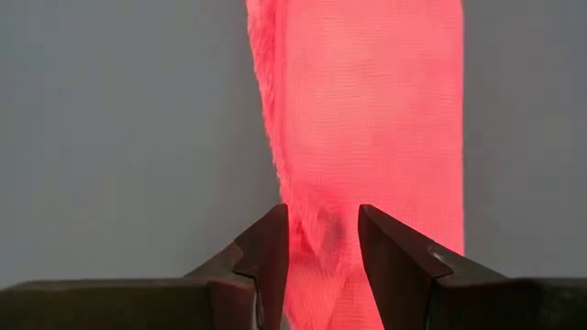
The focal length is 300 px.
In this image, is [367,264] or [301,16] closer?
[367,264]

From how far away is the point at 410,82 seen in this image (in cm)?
15.1

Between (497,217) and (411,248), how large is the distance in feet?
0.363

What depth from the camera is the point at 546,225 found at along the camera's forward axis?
0.151 meters

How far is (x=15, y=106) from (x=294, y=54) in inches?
6.57

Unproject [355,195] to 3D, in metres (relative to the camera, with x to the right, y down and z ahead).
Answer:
(0.028, 0.013, 0.143)

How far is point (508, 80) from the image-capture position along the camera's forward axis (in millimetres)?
161

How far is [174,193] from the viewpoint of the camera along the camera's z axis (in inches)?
6.37

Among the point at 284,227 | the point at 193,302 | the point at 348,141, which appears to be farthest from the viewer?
the point at 348,141

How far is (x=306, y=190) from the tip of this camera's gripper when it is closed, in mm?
36

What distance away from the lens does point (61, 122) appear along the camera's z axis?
0.559 feet

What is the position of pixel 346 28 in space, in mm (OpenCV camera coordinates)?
(26, -73, 154)

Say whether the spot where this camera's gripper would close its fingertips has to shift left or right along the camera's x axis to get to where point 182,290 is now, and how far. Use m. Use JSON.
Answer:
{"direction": "left", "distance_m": 0.024}

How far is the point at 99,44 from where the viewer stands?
17.8 cm

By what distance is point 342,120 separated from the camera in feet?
0.486

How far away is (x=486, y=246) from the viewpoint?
148mm

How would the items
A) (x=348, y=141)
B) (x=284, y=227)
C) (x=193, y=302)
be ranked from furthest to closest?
(x=348, y=141) → (x=284, y=227) → (x=193, y=302)

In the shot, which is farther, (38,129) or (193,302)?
(38,129)

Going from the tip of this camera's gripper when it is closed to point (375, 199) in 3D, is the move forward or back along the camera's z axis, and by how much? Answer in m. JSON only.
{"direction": "forward", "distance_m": 0.034}

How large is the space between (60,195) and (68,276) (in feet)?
0.145

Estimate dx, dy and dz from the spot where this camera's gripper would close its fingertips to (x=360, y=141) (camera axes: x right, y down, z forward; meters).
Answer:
(0.022, -0.033, 0.037)

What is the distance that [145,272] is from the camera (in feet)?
0.506

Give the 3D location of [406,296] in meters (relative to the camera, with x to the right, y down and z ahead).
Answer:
(0.026, 0.030, 0.069)

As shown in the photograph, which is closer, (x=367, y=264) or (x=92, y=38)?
(x=367, y=264)

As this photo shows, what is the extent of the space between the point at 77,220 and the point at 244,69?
0.411 feet

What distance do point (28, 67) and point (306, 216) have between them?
0.189 meters

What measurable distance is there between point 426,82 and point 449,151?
0.038 m
